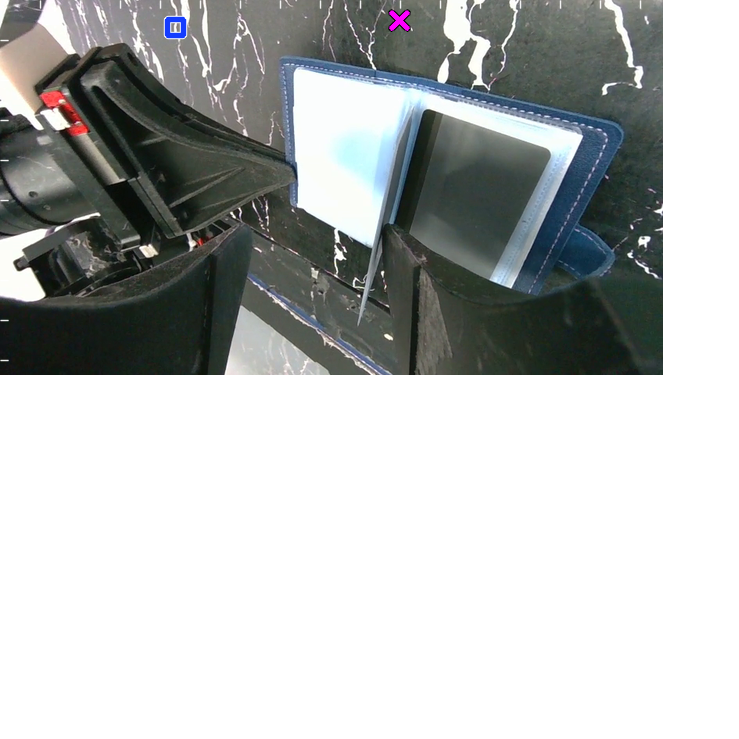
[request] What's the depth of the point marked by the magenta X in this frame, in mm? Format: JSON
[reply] {"estimate_mm": 154}
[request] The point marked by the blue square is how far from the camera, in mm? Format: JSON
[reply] {"estimate_mm": 283}
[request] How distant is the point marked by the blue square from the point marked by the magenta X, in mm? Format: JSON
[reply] {"estimate_mm": 216}
